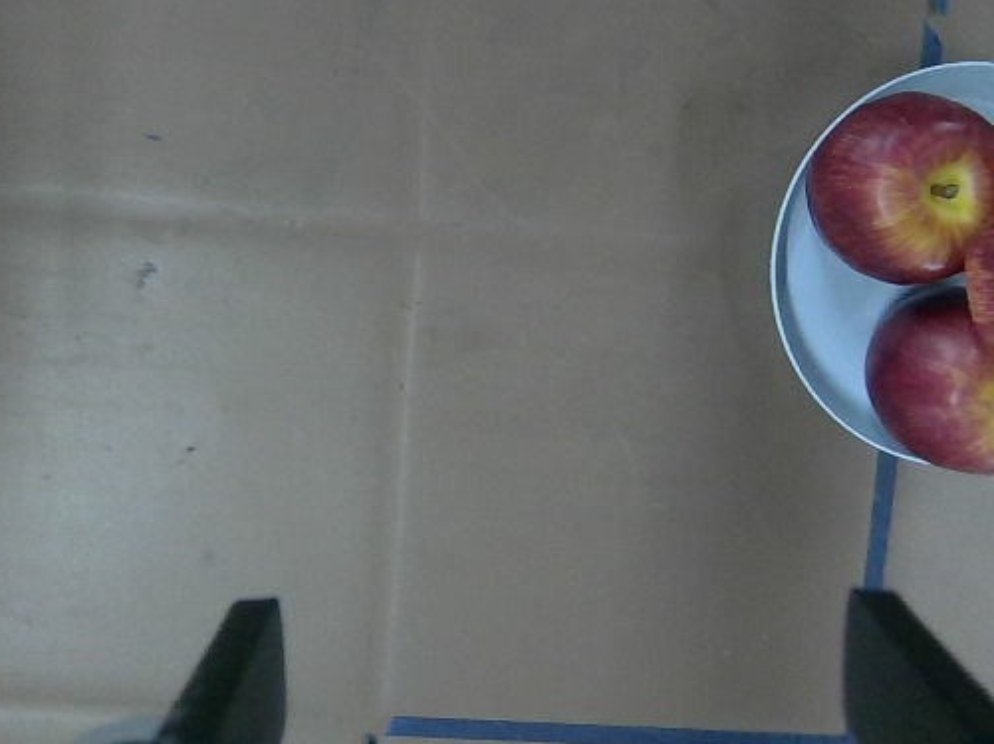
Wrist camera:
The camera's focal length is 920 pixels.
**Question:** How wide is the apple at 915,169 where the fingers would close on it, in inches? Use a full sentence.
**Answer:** In reality, the apple at 915,169 is 2.6 inches wide.

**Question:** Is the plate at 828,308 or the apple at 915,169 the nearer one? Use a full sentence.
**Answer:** Comparing the plate at 828,308 and the apple at 915,169, the smaller distance from the camera belongs to the apple.

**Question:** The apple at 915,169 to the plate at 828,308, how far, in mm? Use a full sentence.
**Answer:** The Euclidean distance from the apple at 915,169 to the plate at 828,308 measures 88 millimeters.

